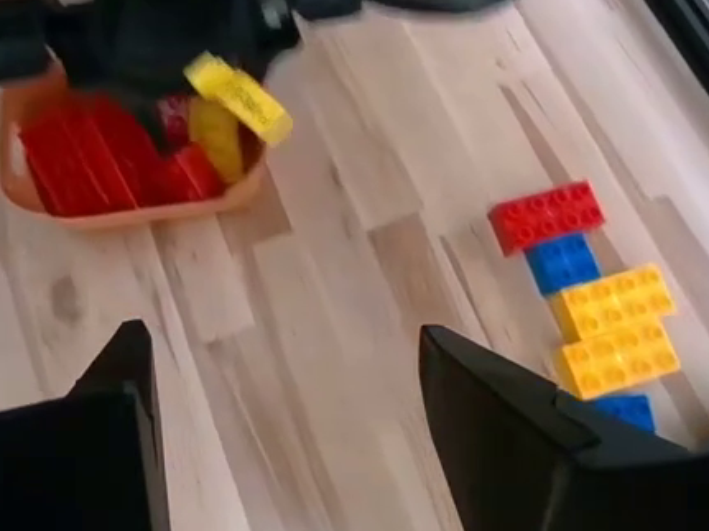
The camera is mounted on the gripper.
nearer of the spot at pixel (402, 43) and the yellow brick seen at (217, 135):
the yellow brick seen at (217, 135)
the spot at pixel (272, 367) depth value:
33 cm
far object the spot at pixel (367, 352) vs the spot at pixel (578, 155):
the spot at pixel (578, 155)
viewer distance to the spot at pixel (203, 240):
34 cm
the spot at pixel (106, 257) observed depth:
33 cm
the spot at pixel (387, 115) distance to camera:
38 cm
